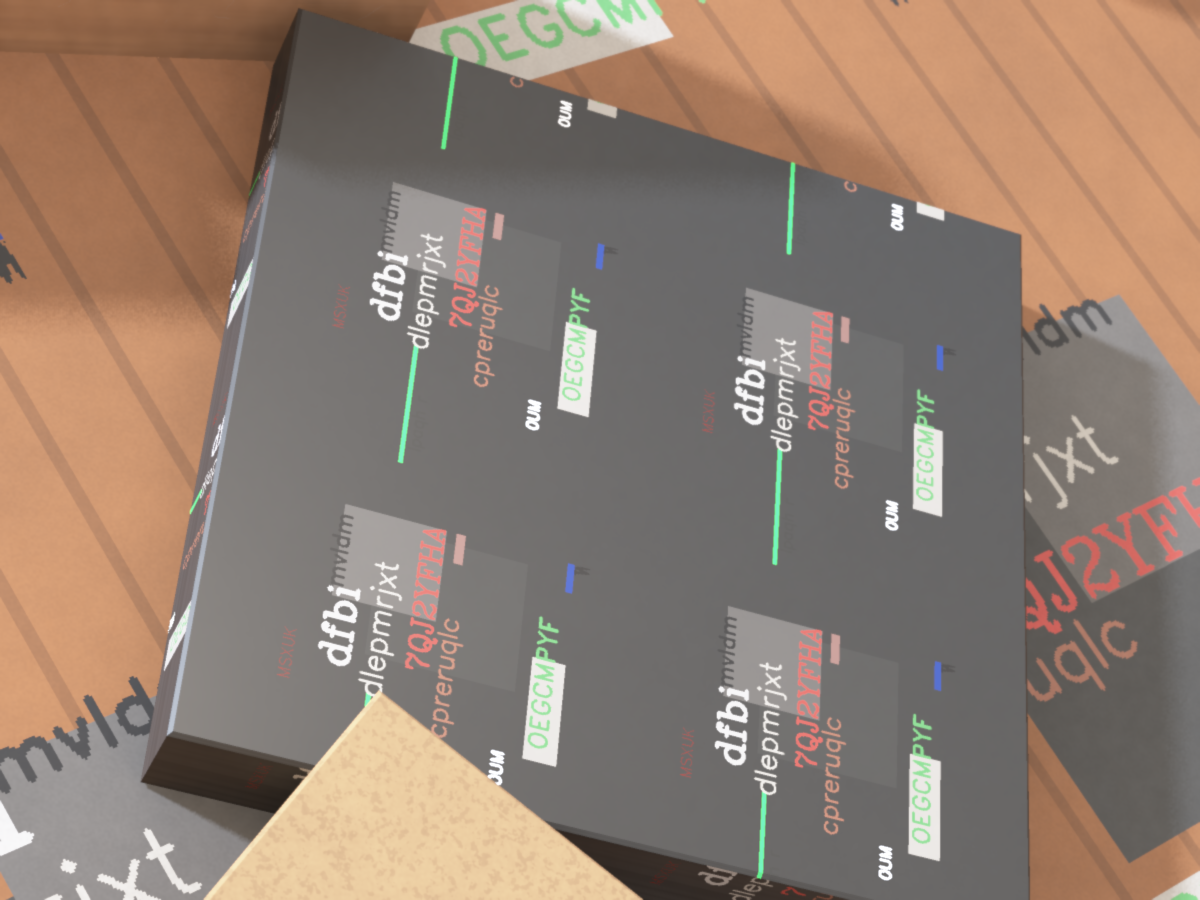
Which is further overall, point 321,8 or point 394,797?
point 321,8

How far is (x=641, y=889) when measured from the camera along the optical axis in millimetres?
535

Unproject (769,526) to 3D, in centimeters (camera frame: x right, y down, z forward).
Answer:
(3.4, 1.5, 57.0)

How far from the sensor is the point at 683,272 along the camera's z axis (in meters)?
0.596

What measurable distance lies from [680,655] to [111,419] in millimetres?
121

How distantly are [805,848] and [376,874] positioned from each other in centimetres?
10.7

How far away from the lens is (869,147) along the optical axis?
667 mm

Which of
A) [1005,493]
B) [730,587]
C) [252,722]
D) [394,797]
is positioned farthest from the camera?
[1005,493]

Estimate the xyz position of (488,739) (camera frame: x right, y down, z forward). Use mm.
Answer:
(-21, 54, 520)

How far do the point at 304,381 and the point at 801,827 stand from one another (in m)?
0.129

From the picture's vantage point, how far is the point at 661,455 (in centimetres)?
56.9

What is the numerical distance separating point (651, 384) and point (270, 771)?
12.3cm

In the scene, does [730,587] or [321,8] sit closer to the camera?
[730,587]

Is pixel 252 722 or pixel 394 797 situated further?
pixel 252 722

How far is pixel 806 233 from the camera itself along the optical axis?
615 mm

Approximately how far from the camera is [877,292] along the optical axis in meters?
0.614

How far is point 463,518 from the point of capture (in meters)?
0.543

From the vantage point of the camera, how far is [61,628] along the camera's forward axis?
1.720ft

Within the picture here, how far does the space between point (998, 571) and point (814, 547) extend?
0.042m

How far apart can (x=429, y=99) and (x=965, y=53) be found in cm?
16.3

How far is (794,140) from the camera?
659 millimetres

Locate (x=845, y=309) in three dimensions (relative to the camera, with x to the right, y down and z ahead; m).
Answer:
(0.053, -0.030, 0.608)

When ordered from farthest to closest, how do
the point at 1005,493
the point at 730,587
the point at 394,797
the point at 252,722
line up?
the point at 1005,493, the point at 730,587, the point at 252,722, the point at 394,797
